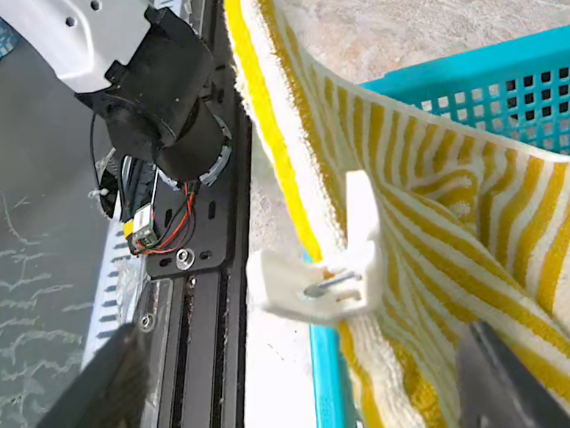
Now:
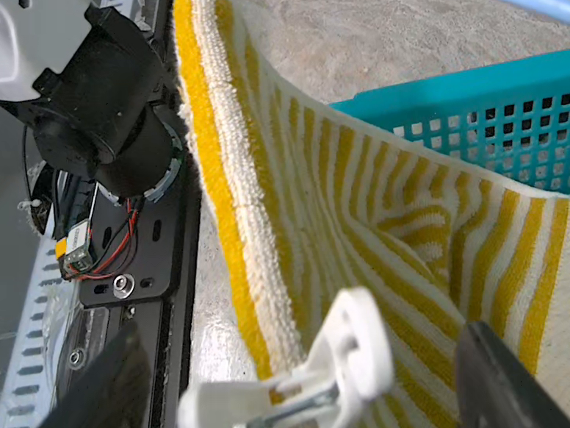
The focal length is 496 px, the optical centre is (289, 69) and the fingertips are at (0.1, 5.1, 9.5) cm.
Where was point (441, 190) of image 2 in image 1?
[469, 158]
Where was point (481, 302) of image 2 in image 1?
[506, 249]
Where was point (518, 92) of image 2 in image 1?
[536, 63]
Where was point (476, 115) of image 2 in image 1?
[497, 87]
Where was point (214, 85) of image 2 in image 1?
[263, 57]
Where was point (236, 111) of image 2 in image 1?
[285, 76]
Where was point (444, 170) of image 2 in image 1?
[471, 141]
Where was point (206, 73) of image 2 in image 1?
[255, 49]
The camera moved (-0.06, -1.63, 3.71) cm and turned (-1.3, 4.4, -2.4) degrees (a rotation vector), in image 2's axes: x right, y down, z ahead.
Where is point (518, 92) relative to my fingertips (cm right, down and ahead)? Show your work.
In image 1: (536, 63)
Lens distortion: small, but non-square pixels can throw off triangulation
Estimated depth ≈ 27.7 cm
Right of the camera = (x - centre x) × depth / focal length = (518 - 289) × 27.7 / 496 = 12.8 cm
Down from the camera = (y - centre y) × depth / focal length = (92 - 69) × 27.7 / 496 = 1.3 cm
From the fingertips = (right, down, depth) - fingertips = (12.8, 1.3, 27.7) - (0.1, 5.1, 9.5) = (12.7, -3.8, 18.2) cm
Between the fingers? no
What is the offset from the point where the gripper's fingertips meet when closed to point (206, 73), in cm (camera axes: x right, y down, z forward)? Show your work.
In image 1: (255, 49)
Lens distortion: small, but non-square pixels can throw off triangulation
Estimated depth ≈ 13.3 cm
Right of the camera = (x - centre x) × depth / focal length = (206 - 289) × 13.3 / 496 = -2.2 cm
Down from the camera = (y - centre y) × depth / focal length = (73 - 69) × 13.3 / 496 = 0.1 cm
From the fingertips = (right, down, depth) - fingertips = (-2.2, 0.1, 13.3) - (0.1, 5.1, 9.5) = (-2.3, -5.0, 3.8) cm
Between the fingers? no
